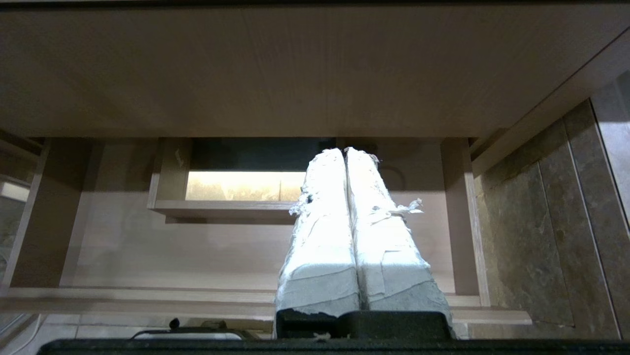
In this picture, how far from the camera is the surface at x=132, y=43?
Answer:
35 cm
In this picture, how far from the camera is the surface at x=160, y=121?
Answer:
53 cm
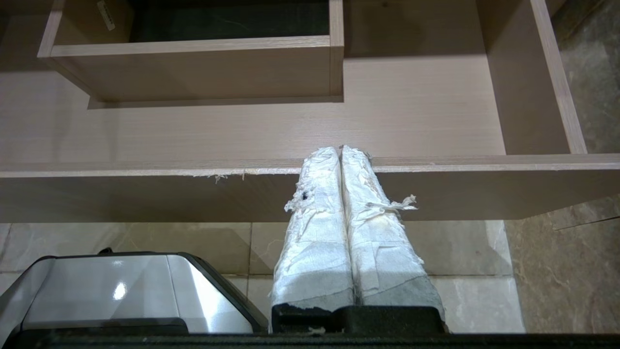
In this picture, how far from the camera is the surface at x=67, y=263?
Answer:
44 cm
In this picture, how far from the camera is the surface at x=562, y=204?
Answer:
35 cm
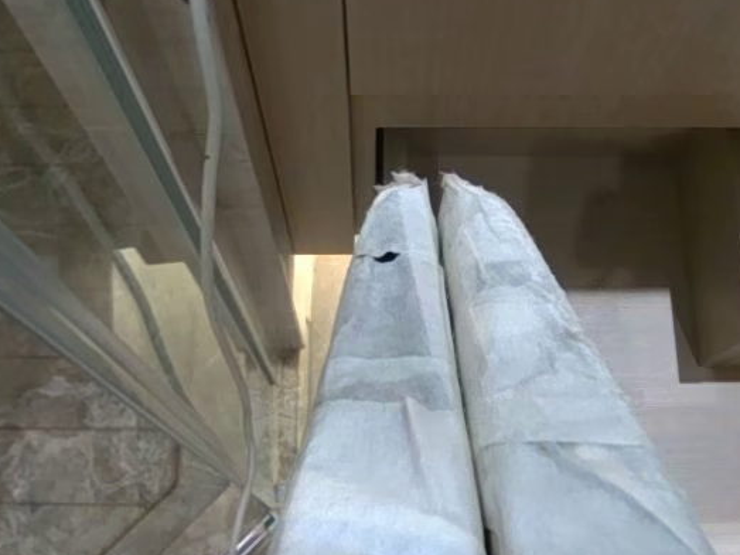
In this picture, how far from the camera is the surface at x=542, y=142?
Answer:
76 cm
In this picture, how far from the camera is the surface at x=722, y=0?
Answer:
46 cm
